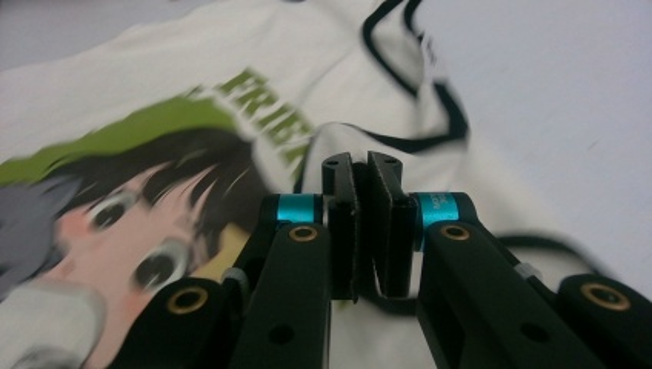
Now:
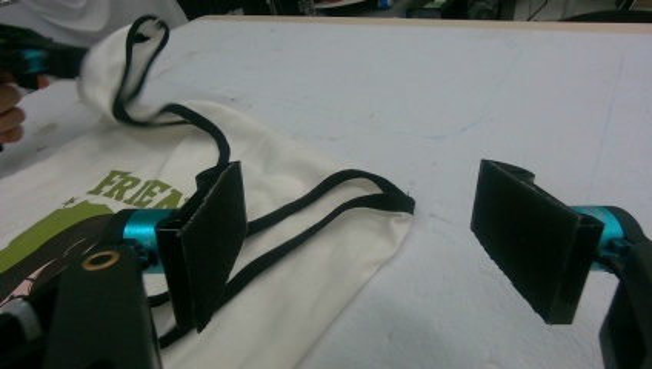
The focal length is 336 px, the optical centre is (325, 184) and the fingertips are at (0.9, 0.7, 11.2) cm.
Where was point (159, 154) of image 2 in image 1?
[309, 65]
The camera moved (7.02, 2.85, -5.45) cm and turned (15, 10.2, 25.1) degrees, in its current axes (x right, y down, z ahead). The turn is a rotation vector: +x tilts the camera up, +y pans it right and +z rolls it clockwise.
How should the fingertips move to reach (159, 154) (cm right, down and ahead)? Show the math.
Match in image 1: (309, 65)
Lens distortion: small
Corrected for the turn = (309, 65) rotated by (-15, -10.2, -25.1) degrees = (222, 183)
Disparity in x = 222 - 159 = 63 px
Pixels from centre = 222 - 325 = -103 px
Depth = (focal length * move right - pixels from centre * move ahead) / disparity = (336 * 7.02 - (-103) * (-5.45)) / 63 = (2358.72 - 561.35) / 63 = 1797.37 / 63 = 28.5 cm
Right of the camera ~ -14.2 cm
Down from the camera ~ -2.5 cm
Offset = (right, down, depth) - fingertips = (-14.2, -2.5, 28.5) - (0.9, 0.7, 11.2) = (-15.1, -3.2, 17.3) cm
Between the fingers? no
